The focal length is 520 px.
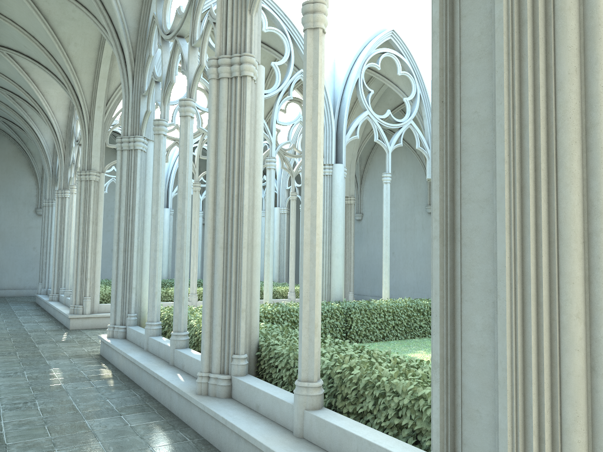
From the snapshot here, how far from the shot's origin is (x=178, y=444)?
16.7 ft

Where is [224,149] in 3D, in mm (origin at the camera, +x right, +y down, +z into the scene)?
(-852, -845, 5743)

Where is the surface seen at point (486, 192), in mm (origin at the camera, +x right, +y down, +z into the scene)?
(929, -167, 2627)

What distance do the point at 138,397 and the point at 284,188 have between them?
15.8 m

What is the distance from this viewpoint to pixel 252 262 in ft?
19.2

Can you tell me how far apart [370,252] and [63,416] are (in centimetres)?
1861

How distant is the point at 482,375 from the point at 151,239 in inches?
263

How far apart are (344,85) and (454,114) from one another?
33.8 ft

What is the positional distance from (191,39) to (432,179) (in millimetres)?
5651

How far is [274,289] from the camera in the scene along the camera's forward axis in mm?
17083

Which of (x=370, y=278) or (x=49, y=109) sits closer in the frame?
(x=49, y=109)

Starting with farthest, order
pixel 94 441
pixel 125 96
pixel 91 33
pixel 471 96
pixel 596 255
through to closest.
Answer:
pixel 91 33, pixel 125 96, pixel 94 441, pixel 471 96, pixel 596 255

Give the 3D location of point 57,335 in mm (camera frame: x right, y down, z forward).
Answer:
(-5625, 2531, 12034)

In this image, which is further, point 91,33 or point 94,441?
point 91,33

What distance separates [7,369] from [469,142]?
328 inches

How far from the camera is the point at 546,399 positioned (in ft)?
7.72

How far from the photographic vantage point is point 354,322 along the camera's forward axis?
11.1 m

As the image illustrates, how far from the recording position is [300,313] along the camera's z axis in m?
4.41

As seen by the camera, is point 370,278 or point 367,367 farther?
point 370,278

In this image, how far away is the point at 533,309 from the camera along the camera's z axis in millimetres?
2380

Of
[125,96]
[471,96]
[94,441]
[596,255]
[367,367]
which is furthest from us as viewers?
[125,96]

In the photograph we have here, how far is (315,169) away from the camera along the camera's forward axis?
4.44 m

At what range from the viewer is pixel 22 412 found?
6.03m
